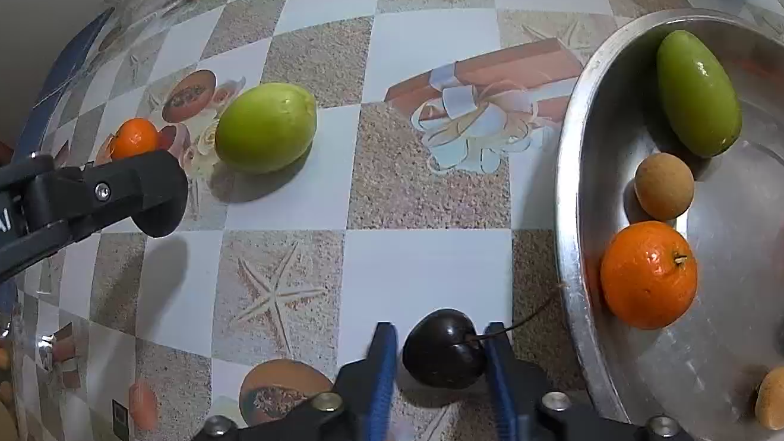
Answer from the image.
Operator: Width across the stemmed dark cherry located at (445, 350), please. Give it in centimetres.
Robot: 2.8 cm
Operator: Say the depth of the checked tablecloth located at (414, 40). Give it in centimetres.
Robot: 16.7 cm.
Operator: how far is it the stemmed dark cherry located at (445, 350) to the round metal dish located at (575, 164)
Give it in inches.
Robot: Close to 2.8 in.
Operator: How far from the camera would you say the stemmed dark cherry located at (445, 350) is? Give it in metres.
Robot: I'd estimate 0.114 m.
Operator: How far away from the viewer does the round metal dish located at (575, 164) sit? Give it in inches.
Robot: Approximately 4.3 in.
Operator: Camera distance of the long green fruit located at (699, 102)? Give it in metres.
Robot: The long green fruit located at (699, 102) sits about 0.110 m away.
